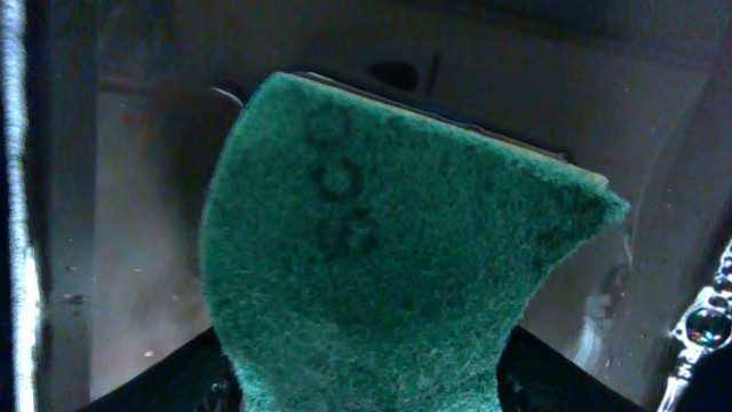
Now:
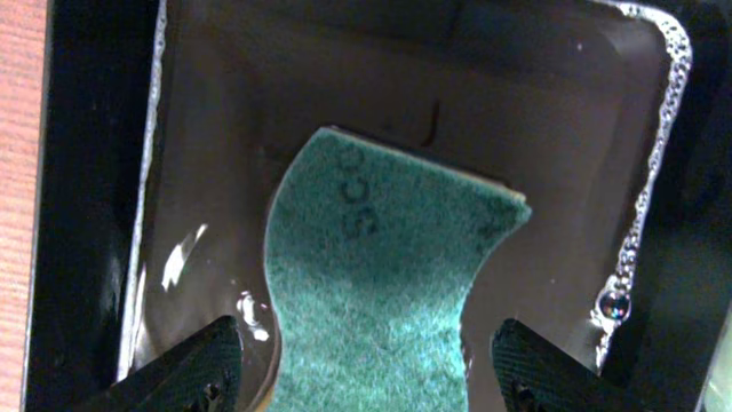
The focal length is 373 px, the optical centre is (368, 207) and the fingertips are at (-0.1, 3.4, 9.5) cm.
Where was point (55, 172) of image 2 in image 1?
out of view
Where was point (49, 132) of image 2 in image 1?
out of view
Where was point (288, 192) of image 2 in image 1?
[229, 184]
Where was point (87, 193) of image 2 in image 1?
out of view
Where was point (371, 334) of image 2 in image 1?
[370, 396]
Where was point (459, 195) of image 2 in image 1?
[512, 183]
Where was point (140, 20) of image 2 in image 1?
out of view
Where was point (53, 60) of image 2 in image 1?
out of view
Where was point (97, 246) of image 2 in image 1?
out of view
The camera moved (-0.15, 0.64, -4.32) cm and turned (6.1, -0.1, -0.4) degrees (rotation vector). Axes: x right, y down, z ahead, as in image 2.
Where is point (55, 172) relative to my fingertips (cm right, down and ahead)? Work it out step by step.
Match in image 1: out of view, so can't triangulate
Estimated depth ~ 9.2 cm
Right of the camera = (x - centre x) * depth / focal length = (55 - 368) * 9.2 / 373 = -7.7 cm
Down from the camera = (y - centre y) * depth / focal length = (172 - 207) * 9.2 / 373 = -0.9 cm
Offset = (right, down, depth) - fingertips = (-7.7, -0.9, 9.2) - (-0.1, 3.4, 9.5) = (-7.6, -4.3, -0.3) cm
Would the fingertips close on that exact spot? no
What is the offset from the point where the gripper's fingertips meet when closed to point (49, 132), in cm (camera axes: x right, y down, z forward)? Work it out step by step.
Match in image 1: out of view, so can't triangulate
Estimated depth ~ 8.8 cm
Right of the camera = (x - centre x) * depth / focal length = (49 - 368) * 8.8 / 373 = -7.5 cm
Down from the camera = (y - centre y) * depth / focal length = (132 - 207) * 8.8 / 373 = -1.8 cm
Offset = (right, down, depth) - fingertips = (-7.5, -1.8, 8.8) - (-0.1, 3.4, 9.5) = (-7.4, -5.2, -0.7) cm
Would the fingertips close on that exact spot? no
